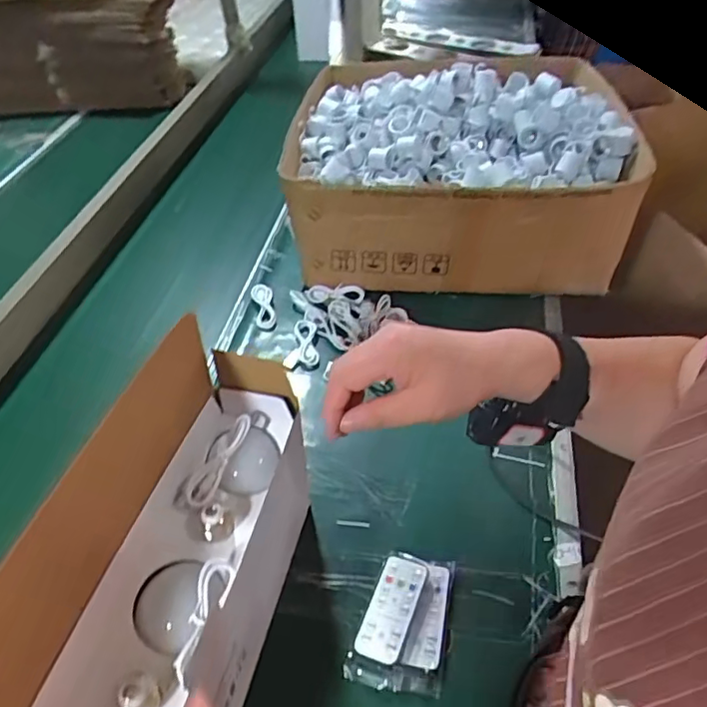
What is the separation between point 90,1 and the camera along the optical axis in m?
1.102

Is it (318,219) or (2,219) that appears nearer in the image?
(318,219)

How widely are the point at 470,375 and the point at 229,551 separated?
8.32 inches

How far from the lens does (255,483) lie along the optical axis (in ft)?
1.480

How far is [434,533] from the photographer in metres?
0.540

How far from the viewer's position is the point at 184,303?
4.657ft

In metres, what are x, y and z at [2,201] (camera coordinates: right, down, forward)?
(-0.582, -0.252, 0.963)

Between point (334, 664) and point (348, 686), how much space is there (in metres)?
0.020

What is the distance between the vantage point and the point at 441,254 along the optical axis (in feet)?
2.352

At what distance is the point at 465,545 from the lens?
0.535 m

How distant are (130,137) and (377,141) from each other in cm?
70.1

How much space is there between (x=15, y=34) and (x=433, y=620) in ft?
4.240

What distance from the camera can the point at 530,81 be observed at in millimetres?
809

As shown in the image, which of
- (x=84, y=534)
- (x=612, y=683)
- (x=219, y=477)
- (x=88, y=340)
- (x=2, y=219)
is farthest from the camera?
(x=88, y=340)

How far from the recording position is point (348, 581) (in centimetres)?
51.7

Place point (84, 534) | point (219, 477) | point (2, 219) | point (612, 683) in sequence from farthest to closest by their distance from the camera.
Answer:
1. point (2, 219)
2. point (219, 477)
3. point (84, 534)
4. point (612, 683)

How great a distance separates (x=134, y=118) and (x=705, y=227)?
1.199m

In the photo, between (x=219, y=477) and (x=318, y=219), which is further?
(x=318, y=219)

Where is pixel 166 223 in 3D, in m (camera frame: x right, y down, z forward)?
(-0.406, -0.283, 1.261)

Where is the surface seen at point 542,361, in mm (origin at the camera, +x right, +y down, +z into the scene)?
(132, 6, 406)

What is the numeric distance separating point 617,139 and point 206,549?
2.195 ft

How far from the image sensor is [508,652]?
47.3 centimetres

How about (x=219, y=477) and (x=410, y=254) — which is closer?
(x=219, y=477)
